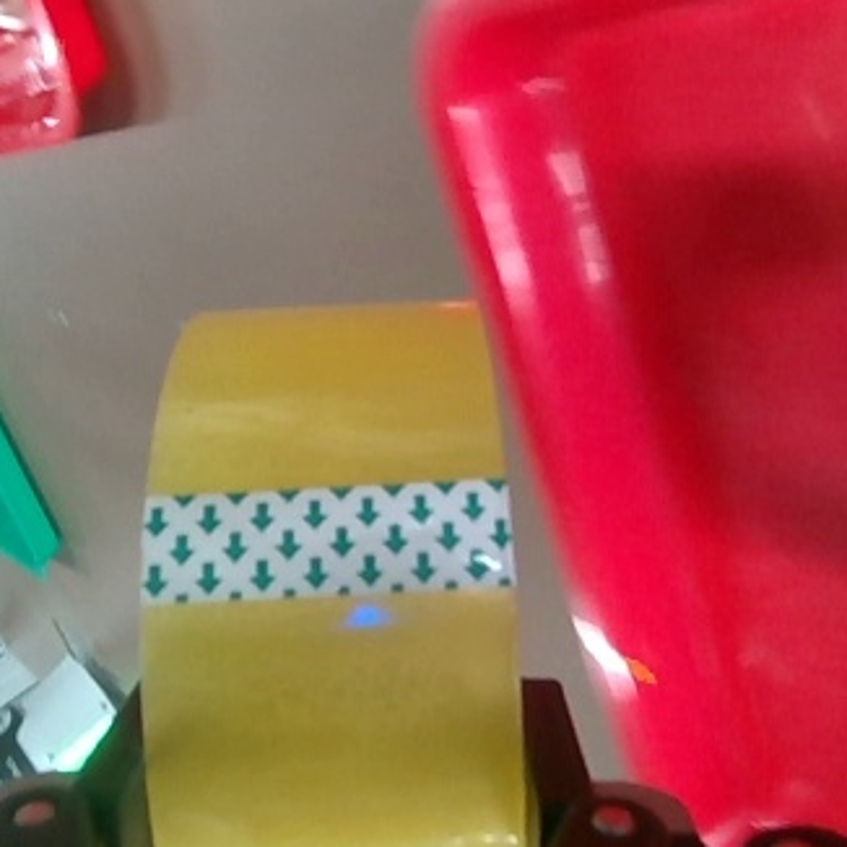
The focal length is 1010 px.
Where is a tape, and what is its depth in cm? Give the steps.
Position in the image: (328, 598)
Opposite edges: (145, 643), (513, 622)
Size in the image = √((513 − 145)² + (643 − 622)²) = 369 px
Actual size ≈ 5.0 cm
Distance = focal length × actual size ÷ size in the image = 1010 × 5.0 ÷ 369 = 13.7 cm
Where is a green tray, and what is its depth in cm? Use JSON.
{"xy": [16, 533], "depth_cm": 104.1}
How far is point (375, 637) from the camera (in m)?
0.135
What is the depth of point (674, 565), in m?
0.325
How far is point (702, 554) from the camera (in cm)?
31.7
